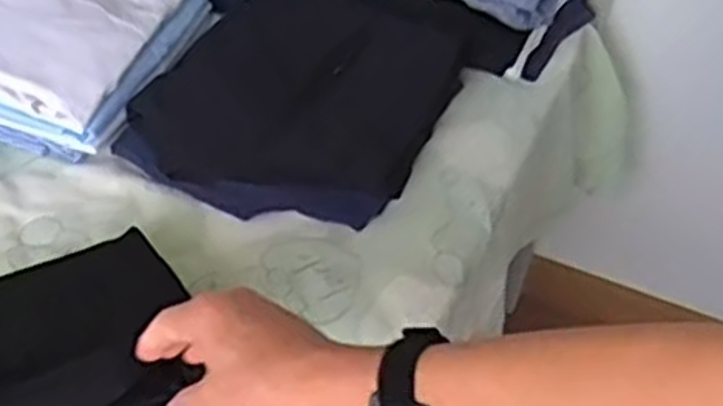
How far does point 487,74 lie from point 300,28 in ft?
0.673

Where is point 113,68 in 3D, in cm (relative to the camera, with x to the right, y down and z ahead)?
(-23.3, -12.7, 90.5)

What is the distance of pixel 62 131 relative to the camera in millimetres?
887

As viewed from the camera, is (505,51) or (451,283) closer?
(451,283)

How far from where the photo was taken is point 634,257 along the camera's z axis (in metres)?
1.570

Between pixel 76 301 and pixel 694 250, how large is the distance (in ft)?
3.511

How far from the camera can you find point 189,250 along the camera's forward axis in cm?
82.5

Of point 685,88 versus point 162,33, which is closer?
point 162,33

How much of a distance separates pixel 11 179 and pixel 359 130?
1.067 feet

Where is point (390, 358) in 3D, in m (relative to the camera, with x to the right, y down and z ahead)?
(0.015, 0.082, 0.516)

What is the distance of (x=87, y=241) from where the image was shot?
32.58 inches

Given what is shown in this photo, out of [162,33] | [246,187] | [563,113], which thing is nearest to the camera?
[246,187]

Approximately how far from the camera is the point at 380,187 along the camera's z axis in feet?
2.887

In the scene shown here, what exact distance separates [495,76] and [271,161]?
28.3 cm

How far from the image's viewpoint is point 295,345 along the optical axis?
1.841 ft

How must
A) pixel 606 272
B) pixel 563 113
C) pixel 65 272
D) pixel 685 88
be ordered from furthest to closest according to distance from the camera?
pixel 606 272 → pixel 685 88 → pixel 563 113 → pixel 65 272

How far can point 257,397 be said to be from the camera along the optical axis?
54.3 cm

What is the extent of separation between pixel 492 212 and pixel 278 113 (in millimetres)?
216

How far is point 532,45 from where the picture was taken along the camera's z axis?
1043mm

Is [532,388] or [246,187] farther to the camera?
[246,187]

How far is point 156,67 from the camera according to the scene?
0.975 m

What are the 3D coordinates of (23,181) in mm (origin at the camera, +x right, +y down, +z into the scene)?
(-313, -20, 885)

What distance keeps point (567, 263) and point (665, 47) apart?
406 mm
